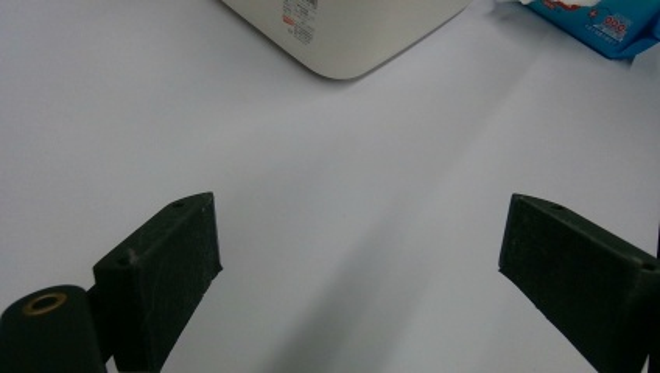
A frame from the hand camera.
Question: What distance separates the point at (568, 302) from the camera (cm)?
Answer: 7.7 centimeters

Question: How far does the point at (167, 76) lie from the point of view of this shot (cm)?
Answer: 22.2 centimeters

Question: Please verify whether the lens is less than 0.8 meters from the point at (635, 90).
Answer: yes

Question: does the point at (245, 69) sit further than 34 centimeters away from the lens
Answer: no

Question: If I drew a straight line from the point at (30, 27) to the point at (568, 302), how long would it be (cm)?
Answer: 31.7 centimeters

